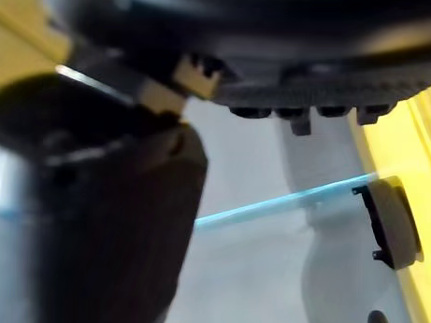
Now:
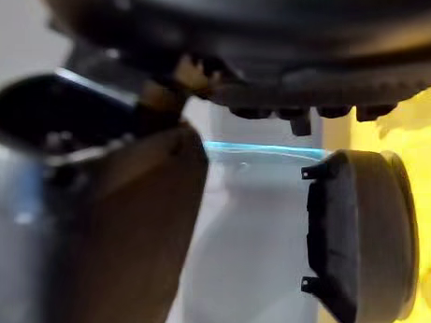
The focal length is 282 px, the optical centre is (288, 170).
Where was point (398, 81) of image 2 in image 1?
on the gripper
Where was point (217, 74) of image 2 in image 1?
on the gripper
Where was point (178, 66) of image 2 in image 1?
on the gripper
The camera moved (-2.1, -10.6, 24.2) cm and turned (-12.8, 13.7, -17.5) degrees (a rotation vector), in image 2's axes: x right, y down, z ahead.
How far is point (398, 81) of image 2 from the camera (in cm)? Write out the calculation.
In image 1: it moves with the camera, so can't triangulate
Depth by eye ≈ 6.3 cm
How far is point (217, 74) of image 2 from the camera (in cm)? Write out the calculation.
In image 1: it moves with the camera, so can't triangulate
Depth by eye ≈ 5.9 cm
